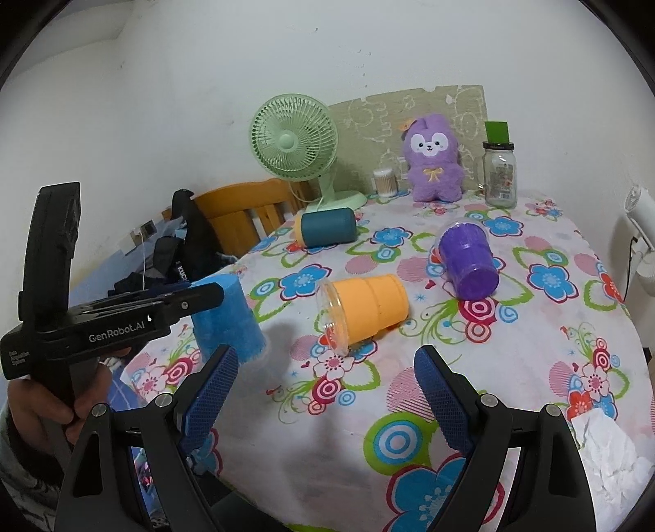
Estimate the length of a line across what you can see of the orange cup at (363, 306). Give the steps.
Actual span ≈ 5.9 cm
Endpoints: (361, 277), (367, 338)
Span in the image = √((367 − 361)² + (338 − 277)²) = 61 px
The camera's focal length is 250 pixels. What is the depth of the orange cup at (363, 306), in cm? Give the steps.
Distance from the camera = focal length × actual span ÷ span in the image = 250 × 5.9 ÷ 61 = 24.2 cm
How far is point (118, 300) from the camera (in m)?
0.156
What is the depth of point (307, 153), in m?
0.504
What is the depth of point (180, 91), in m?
0.705
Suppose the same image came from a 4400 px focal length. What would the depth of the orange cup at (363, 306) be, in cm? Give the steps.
Distance from the camera = focal length × actual span ÷ span in the image = 4400 × 5.9 ÷ 61 = 425.6 cm
